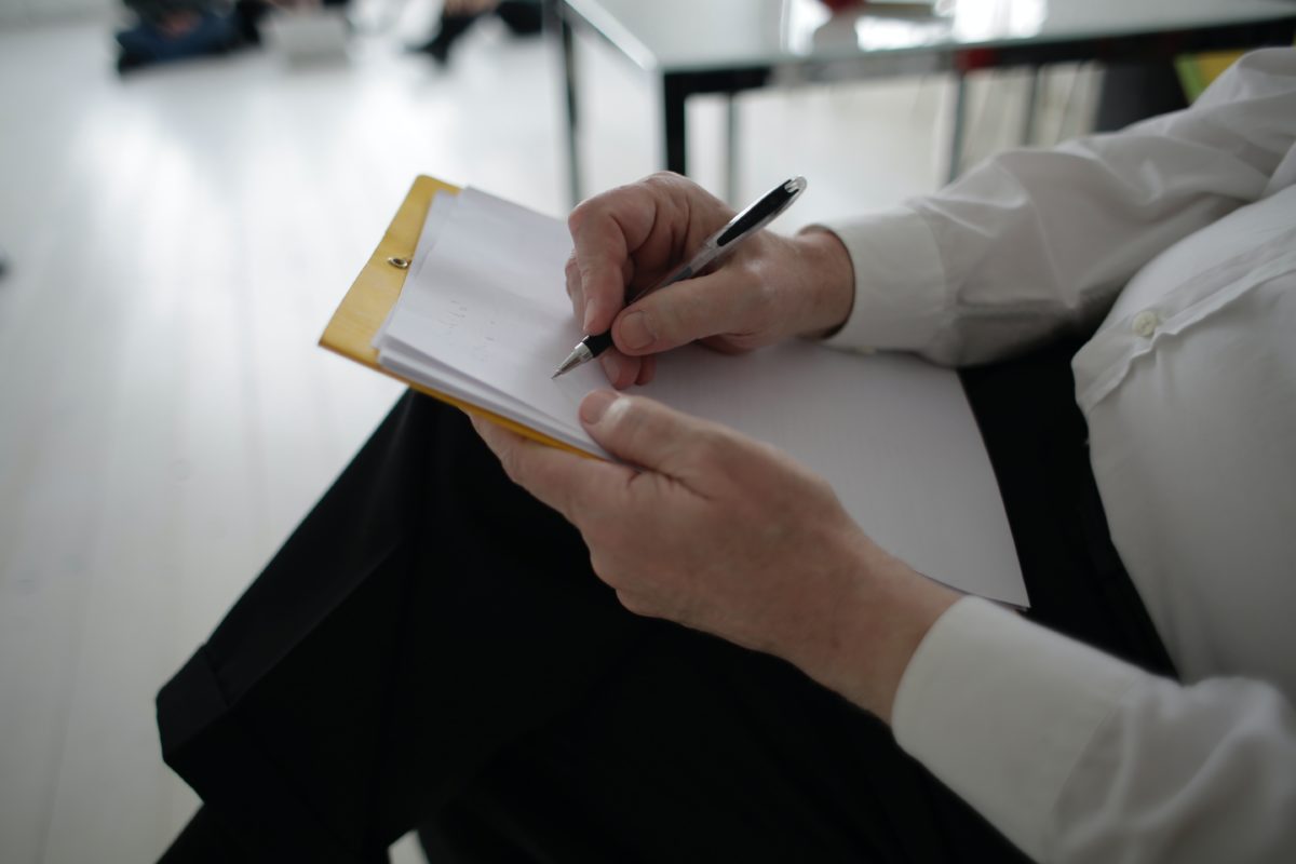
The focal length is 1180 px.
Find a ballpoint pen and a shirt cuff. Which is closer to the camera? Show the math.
Ballpoint pen: pixel (700, 260), depth ≈ 47.0 cm
Shirt cuff: pixel (892, 281), depth ≈ 52.5 cm
Compare the depths: 47.0 < 52.5
Answer: ballpoint pen
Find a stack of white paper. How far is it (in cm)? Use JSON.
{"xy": [769, 396], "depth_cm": 49.0}
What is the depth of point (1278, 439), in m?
0.402
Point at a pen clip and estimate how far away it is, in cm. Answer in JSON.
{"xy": [763, 212], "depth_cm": 45.0}
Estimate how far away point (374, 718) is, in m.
0.464
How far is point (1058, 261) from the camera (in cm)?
54.9
